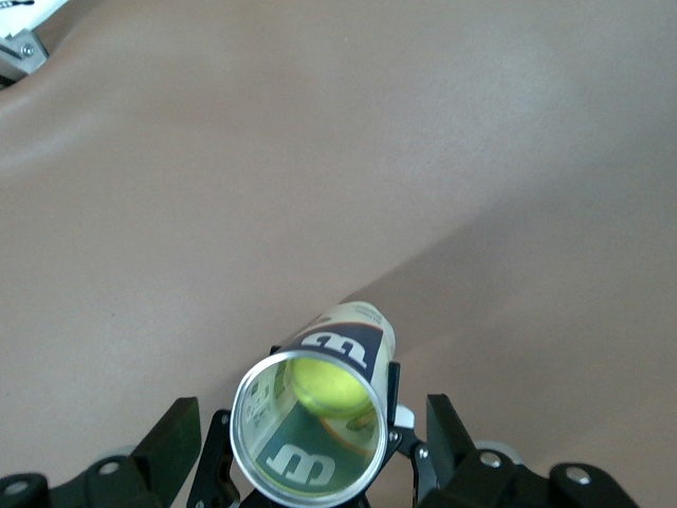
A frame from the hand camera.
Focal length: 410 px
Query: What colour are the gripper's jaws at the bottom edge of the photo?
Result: Black
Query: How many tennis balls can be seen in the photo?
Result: One
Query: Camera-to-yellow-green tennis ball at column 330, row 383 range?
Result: It's 202 mm away.
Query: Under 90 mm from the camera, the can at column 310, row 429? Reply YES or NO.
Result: NO.
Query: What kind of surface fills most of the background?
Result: A plain, smooth beige surface
